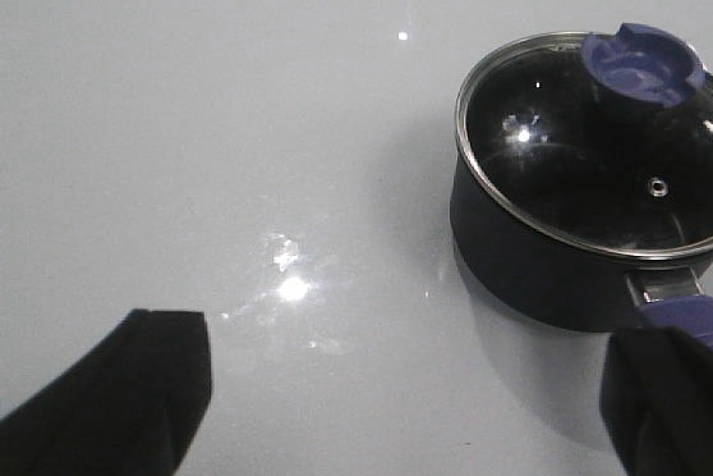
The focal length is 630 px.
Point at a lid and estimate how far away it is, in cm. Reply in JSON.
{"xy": [603, 138], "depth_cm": 32.8}
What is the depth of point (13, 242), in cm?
38.5
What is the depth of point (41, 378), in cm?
33.7
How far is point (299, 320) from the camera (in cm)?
36.6
